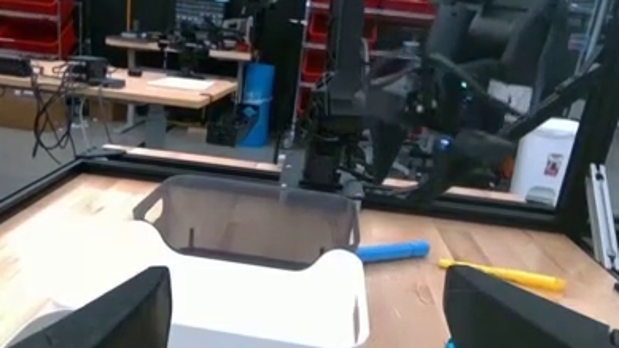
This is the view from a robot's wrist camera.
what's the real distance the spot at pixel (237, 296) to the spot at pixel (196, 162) approximately 48.5 centimeters
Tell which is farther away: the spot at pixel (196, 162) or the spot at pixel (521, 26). the spot at pixel (196, 162)
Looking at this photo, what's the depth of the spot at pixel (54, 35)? approximately 449.8 centimeters
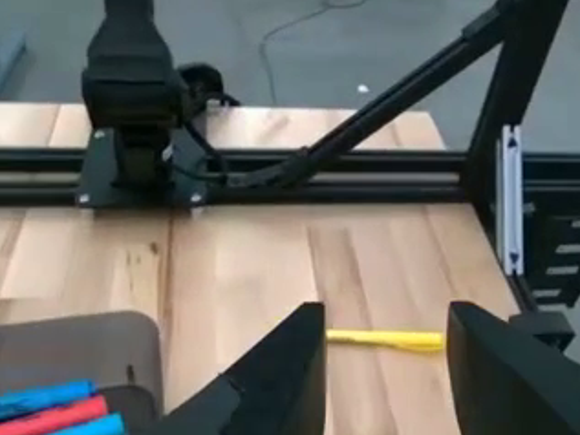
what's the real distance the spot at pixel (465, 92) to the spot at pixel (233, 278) approximately 210.7 centimeters
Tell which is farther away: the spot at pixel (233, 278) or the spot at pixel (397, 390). the spot at pixel (233, 278)
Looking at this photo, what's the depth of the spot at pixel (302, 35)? approximately 278.5 centimeters
